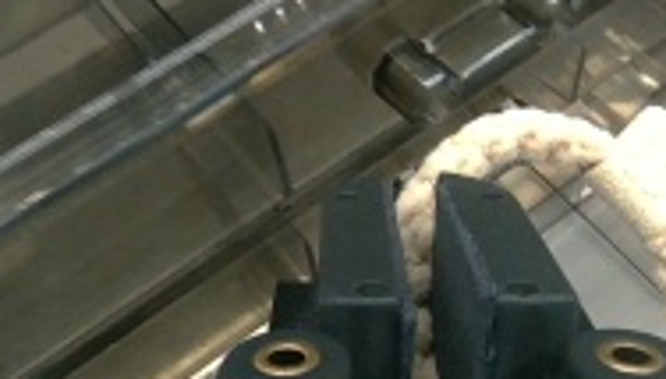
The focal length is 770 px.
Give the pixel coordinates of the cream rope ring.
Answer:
[600, 232]

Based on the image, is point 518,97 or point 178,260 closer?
point 178,260

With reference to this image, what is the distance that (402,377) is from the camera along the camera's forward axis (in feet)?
0.26

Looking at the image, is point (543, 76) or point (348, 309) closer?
point (348, 309)

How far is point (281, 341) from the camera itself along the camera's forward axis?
7.6cm

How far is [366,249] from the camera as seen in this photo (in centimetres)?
9.1

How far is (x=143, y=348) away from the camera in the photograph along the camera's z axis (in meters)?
0.14

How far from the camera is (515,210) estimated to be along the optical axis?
0.326 feet

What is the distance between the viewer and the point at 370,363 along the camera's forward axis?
0.262 feet

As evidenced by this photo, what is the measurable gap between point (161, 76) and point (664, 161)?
0.07 meters

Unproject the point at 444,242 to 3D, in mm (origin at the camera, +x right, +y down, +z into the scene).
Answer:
(15, 7, 102)

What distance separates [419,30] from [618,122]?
11.6 cm

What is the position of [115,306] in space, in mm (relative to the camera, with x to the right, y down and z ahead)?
(-35, 19, 123)

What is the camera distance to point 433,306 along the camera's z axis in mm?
111

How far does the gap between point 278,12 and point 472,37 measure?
1.32 inches

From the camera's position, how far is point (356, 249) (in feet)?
0.30

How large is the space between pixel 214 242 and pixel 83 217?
26 mm

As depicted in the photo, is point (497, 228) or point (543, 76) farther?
point (543, 76)
